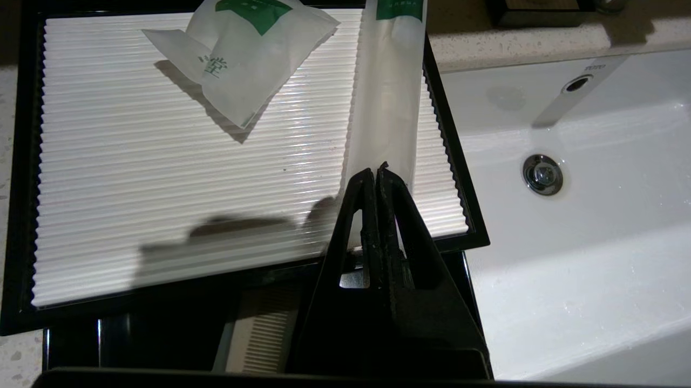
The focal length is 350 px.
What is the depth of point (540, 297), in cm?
39.0
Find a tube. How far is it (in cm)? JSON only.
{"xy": [386, 108], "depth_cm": 16.9}
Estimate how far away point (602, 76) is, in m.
0.379
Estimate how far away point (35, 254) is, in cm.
14.7
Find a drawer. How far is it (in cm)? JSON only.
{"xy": [135, 333], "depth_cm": 19.4}
